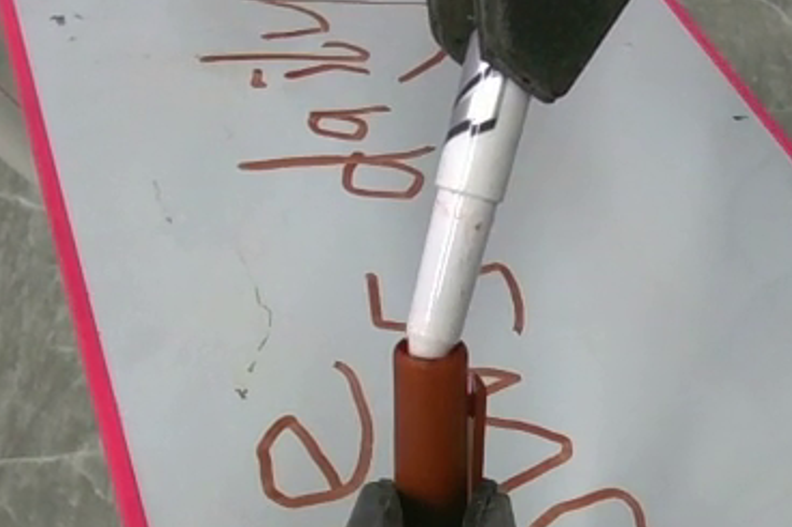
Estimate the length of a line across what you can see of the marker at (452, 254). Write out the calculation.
Real span ≈ 3.9 cm
Opposite edges: (427, 358), (498, 72)
Span in the image = √((498 - 427)² + (358 - 72)²) = 295 px
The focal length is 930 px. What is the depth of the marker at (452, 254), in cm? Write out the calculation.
Depth = focal length · real span / span in the image = 930 · 3.9 / 295 = 12.3 cm
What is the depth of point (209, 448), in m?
0.256
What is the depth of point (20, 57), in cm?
32.9
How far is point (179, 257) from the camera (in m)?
0.292
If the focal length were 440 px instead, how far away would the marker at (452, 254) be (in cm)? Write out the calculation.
Depth = focal length · real span / span in the image = 440 · 3.9 / 295 = 5.8 cm
